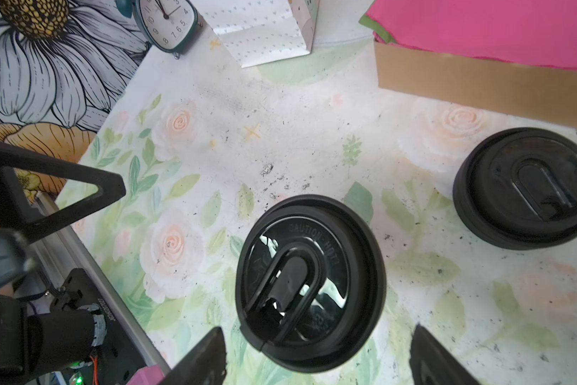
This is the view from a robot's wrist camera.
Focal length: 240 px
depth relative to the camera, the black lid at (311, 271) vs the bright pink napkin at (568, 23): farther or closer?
closer
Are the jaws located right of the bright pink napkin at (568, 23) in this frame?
no
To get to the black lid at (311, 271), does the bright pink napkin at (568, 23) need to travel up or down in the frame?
down
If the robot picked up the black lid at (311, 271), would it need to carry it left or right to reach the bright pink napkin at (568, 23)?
right
